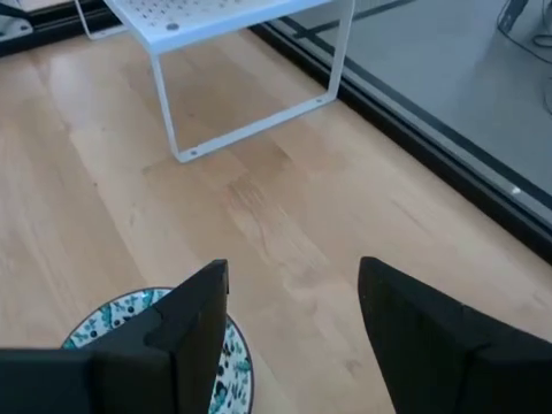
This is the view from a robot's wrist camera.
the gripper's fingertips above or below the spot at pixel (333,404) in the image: Above.
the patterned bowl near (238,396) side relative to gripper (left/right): Left.
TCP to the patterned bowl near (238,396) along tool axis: 7 centimetres.
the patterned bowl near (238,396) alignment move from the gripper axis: 2 centimetres left, 12 centimetres down.
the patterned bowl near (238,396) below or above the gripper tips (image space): Below.
